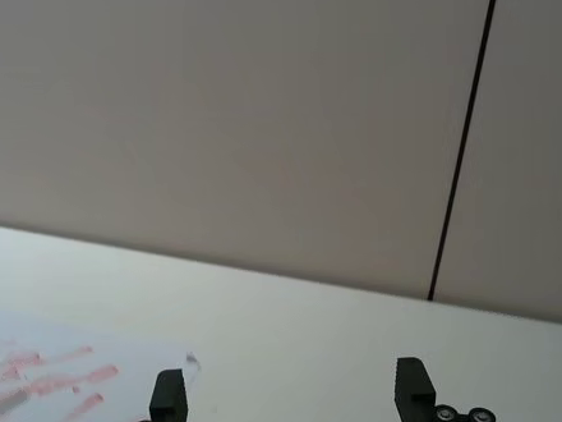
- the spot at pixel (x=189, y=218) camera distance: 49 centimeters.
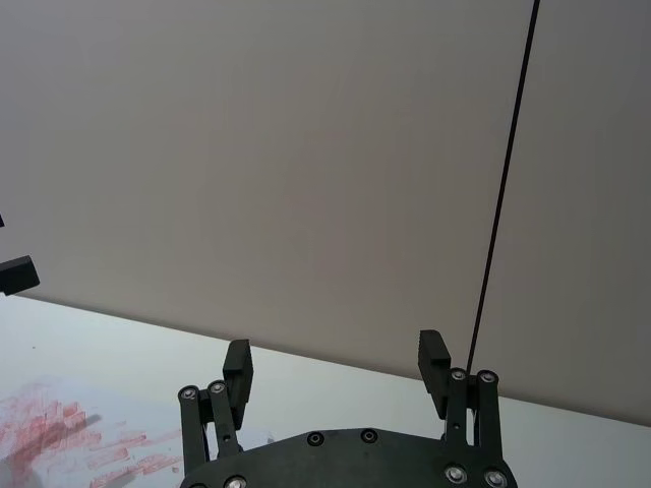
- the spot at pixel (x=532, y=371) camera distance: 42 centimeters.
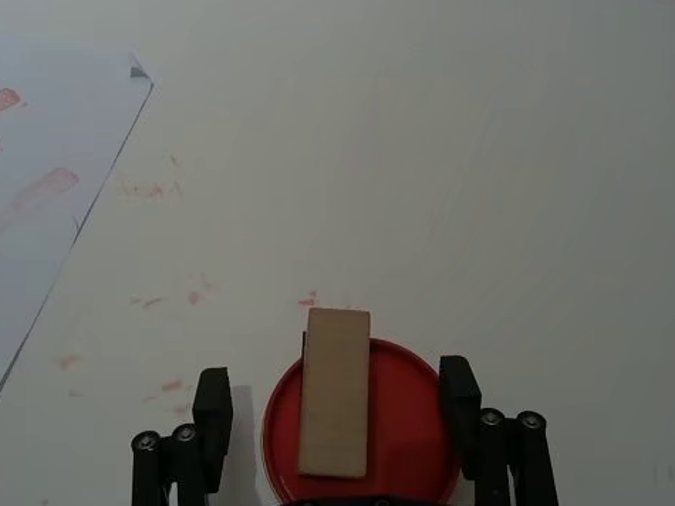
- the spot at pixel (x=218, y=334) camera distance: 21 centimeters.
